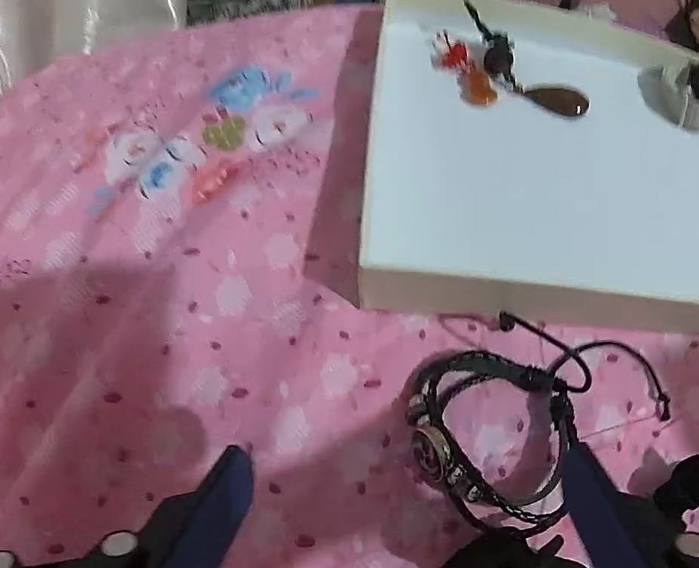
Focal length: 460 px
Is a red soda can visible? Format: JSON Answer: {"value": false}
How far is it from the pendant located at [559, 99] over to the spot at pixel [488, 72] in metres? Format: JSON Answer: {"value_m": 0.048}
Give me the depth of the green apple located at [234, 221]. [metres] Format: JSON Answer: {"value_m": null}
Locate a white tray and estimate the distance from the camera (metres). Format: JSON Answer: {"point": [593, 301], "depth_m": 0.164}
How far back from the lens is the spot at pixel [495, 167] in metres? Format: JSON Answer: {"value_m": 0.230}
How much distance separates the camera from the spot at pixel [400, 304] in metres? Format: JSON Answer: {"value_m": 0.182}
